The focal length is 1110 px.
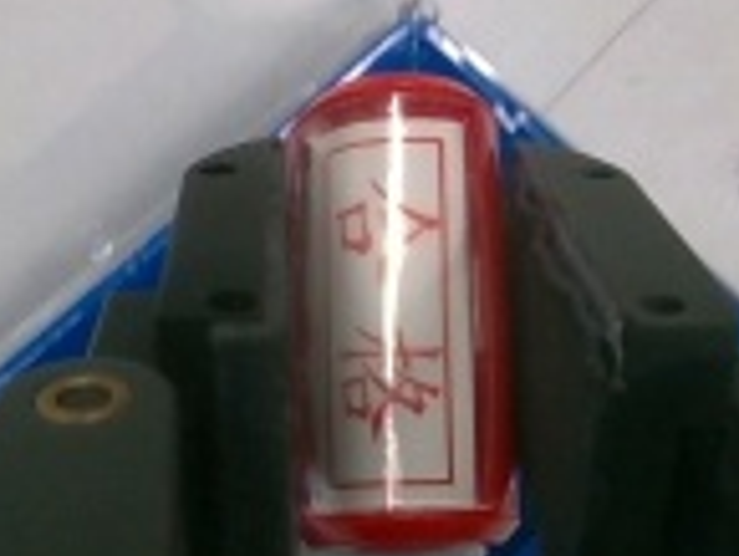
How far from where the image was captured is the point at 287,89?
203 millimetres

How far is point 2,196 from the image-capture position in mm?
193

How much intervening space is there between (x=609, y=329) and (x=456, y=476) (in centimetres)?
2.6

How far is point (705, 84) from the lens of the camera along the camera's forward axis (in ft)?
0.682

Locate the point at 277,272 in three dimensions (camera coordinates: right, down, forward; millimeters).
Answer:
(-8, 0, 90)

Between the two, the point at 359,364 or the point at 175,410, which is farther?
the point at 359,364

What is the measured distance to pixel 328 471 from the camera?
103 millimetres

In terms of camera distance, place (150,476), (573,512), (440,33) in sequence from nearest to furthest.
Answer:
(150,476) < (573,512) < (440,33)

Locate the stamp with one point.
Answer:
[405,329]

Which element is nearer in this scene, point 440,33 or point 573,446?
point 573,446

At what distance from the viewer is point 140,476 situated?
0.231 ft

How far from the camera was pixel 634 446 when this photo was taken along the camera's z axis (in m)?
0.085

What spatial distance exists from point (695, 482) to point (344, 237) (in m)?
0.039

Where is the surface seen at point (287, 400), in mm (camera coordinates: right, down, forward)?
(-6, 10, 85)

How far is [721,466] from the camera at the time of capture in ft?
0.270

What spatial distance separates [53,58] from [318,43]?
49 millimetres

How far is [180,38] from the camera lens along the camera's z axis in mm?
205
